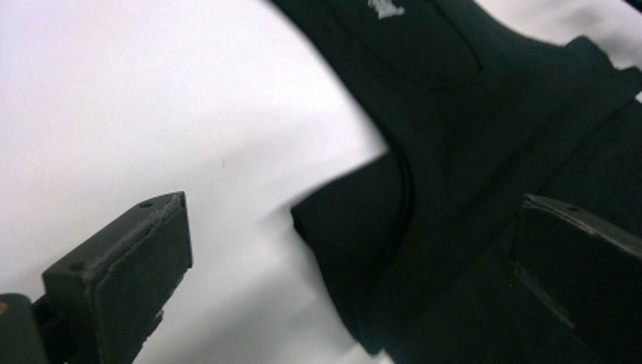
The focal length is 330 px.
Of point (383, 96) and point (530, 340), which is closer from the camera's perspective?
point (530, 340)

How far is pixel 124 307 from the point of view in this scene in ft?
0.206

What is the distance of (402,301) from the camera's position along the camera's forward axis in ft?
0.501

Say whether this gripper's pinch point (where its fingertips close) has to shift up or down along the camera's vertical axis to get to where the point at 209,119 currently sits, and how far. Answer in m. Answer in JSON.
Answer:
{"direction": "up", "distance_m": 0.041}

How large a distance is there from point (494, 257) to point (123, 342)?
17.7 cm

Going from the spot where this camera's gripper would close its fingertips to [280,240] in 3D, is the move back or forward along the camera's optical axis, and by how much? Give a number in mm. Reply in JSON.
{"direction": "forward", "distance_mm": 40}

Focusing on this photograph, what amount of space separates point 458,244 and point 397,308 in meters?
0.052

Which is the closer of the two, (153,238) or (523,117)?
(153,238)

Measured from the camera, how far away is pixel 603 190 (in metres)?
0.231

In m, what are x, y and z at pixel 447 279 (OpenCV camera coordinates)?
(0.063, 0.049, 0.165)

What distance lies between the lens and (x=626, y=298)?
2.45 inches

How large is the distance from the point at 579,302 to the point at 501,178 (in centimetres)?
15.6

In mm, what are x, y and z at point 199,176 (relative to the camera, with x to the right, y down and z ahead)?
(-58, -3, 157)

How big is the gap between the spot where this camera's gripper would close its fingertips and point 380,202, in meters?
0.065

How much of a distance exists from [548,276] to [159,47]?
21.0 cm

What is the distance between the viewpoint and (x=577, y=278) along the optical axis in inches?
2.80

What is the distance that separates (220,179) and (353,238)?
71 millimetres

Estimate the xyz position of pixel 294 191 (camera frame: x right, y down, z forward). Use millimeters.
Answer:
(-14, 5, 167)

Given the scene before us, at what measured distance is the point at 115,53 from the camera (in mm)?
179

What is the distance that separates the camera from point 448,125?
22.2 centimetres

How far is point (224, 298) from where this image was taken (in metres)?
0.135

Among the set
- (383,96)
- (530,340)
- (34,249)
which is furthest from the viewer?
(383,96)

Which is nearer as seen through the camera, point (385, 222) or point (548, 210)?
point (548, 210)

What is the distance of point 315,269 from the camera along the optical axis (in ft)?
0.496

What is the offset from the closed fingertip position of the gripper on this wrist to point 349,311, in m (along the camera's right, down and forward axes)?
(0.003, 0.049, 0.031)

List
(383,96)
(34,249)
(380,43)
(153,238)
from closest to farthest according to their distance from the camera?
(153,238) < (34,249) < (383,96) < (380,43)

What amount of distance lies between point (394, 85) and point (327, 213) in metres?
0.112
